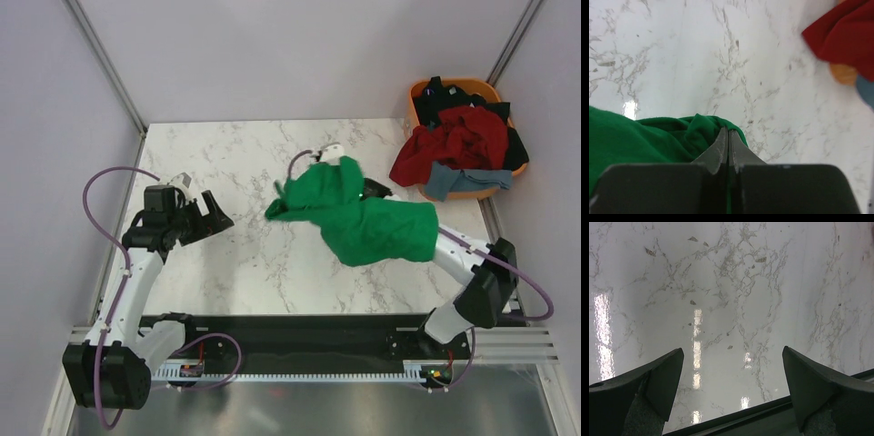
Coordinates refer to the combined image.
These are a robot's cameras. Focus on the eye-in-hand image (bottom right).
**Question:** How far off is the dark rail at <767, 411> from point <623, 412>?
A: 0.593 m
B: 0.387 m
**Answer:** B

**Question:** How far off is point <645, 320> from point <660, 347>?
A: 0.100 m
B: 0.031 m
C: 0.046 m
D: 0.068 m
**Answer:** C

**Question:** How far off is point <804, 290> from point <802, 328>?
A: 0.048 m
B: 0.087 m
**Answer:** B

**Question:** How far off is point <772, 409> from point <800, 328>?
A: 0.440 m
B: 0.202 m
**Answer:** B

